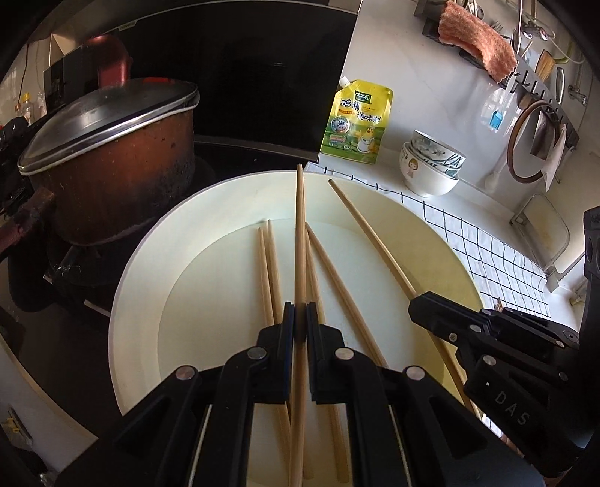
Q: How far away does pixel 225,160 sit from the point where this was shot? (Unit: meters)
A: Approx. 0.362 meters.
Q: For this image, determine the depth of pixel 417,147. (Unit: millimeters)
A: Approx. 352 millimeters.
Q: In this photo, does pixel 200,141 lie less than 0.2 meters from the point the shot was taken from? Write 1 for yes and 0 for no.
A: 0
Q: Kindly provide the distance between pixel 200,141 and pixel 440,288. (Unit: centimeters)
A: Approx. 47.4 centimeters.
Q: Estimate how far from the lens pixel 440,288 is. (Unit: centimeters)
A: Approx. 20.7 centimeters.
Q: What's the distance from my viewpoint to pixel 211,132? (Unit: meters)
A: Approx. 0.388 meters.
